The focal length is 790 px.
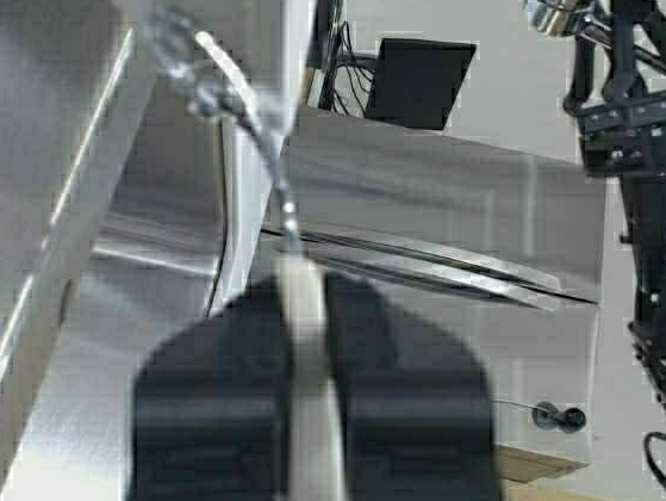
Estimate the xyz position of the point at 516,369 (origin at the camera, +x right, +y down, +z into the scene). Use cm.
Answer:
(49.2, 31.8, 212.1)

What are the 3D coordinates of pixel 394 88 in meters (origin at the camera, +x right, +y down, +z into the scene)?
(0.236, -0.617, 3.037)

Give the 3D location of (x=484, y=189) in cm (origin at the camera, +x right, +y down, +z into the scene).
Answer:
(45.7, -18.6, 240.1)

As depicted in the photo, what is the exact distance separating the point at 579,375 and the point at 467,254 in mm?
445

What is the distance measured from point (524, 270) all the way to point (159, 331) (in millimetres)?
1664

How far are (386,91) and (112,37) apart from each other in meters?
2.741

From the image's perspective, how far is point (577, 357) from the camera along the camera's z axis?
215.3 centimetres

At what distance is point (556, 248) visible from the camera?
231.0cm

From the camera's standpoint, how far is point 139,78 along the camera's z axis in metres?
0.384

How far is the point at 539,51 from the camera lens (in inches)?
143.33

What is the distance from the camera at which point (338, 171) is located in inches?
94.22

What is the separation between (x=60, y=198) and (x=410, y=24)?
11.641 ft

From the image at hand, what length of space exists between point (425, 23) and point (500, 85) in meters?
0.462

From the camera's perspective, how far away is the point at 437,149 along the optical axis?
2467 millimetres

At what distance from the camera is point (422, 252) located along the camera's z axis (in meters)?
2.245

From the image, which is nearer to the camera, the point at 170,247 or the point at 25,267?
the point at 25,267

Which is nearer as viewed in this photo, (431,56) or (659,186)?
(659,186)

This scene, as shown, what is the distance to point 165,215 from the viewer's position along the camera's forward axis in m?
0.694

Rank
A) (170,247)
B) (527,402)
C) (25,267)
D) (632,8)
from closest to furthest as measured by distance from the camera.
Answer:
(25,267)
(632,8)
(170,247)
(527,402)

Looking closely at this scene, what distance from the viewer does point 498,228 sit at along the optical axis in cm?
233.0

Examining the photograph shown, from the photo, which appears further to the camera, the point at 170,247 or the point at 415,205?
the point at 415,205

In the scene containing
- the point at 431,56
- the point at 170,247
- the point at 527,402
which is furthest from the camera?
the point at 431,56

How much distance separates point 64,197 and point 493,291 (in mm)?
1949
